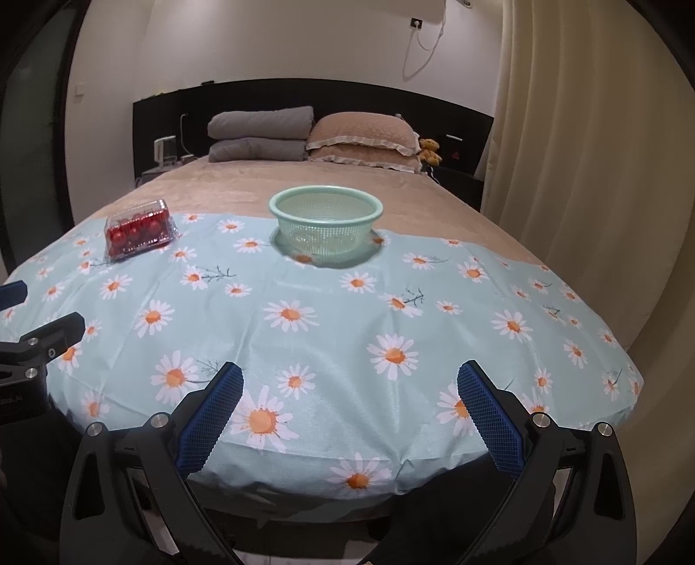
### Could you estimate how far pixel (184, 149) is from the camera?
Around 162.9 centimeters.

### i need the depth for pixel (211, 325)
About 28.9 centimeters.

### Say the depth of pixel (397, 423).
22.8 centimeters or so.

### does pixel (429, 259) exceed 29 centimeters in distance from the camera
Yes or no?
yes

